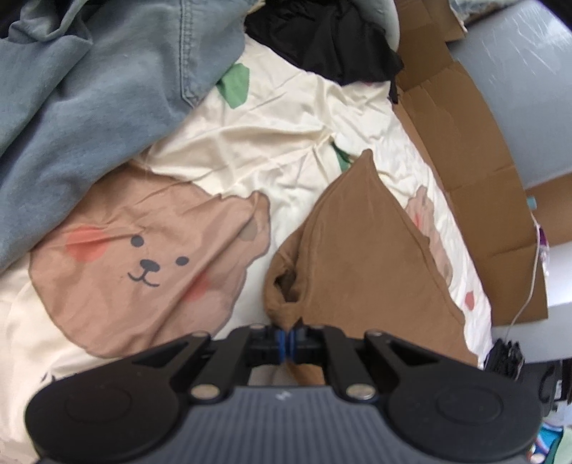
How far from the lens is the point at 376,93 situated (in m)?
0.413

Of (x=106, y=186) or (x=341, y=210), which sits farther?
(x=341, y=210)

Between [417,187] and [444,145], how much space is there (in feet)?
0.877

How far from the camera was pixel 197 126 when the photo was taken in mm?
244

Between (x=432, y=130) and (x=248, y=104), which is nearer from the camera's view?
(x=248, y=104)

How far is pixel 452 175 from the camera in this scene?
1.938ft

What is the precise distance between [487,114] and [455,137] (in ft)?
0.395

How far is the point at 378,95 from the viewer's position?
0.423 m

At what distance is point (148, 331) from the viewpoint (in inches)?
6.70

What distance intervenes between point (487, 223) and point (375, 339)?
0.717 meters

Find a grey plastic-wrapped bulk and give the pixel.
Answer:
[529, 93]

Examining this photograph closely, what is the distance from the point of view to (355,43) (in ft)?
1.080

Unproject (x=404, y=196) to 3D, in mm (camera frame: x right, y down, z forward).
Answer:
(214, -99, 417)

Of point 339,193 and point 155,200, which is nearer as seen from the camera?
point 155,200

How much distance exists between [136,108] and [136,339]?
18.5 cm

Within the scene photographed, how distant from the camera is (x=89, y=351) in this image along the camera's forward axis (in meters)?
0.151

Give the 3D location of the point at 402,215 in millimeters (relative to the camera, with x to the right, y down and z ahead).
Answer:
(188, -59, 377)

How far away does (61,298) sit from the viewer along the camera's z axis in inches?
5.96
